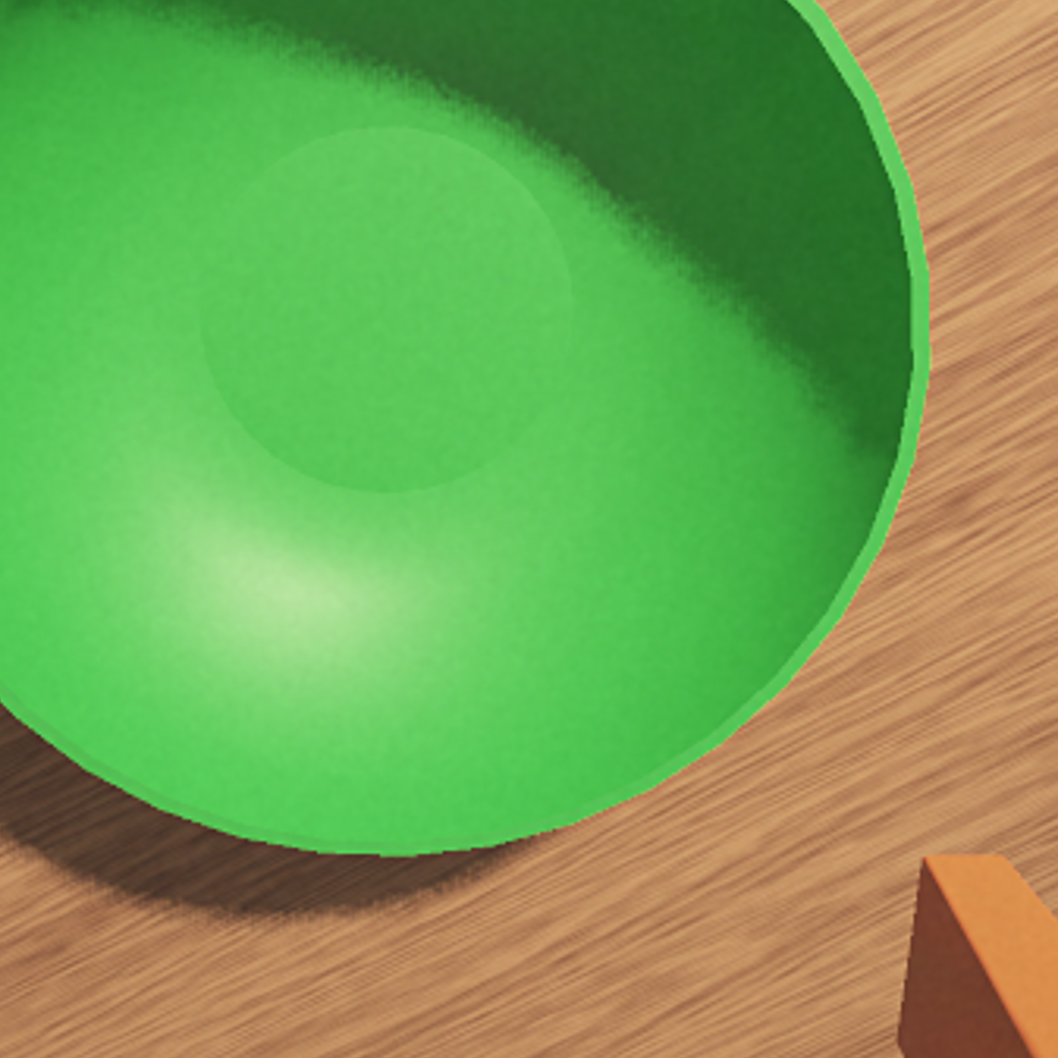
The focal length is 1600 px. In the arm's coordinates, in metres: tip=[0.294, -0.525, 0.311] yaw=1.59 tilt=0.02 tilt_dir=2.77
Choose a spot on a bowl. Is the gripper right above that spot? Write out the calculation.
Bowl: pixel (384, 328)
Spot straight below the gripper: (377, 302)
Error right in the image ≈ 0.001 m
Error up in the image ≈ -0.005 m
Image right, in the arm's axes = (cos(yaw), sin(yaw)) = (cos(1.59), sin(1.59)) = (-0.019, 1.000)
Image up, in the arm's axes = (-sin(yaw), cos(yaw)) = (-1.000, -0.019)
Move = error right × image right + error up × image up = 0.001 × (-0.019, 1.000) + (-0.005) × (-1.000, -0.019) = (0.005, 0.001) m
New position = tip + move = (0.294, -0.525) + (0.005, 0.001) = (0.299, -0.524) m
Length of the move = √(0.005² + 0.001²) = 0.005 m
Lined up (within 0.02 m)? 0.005 < 0.02, so yes
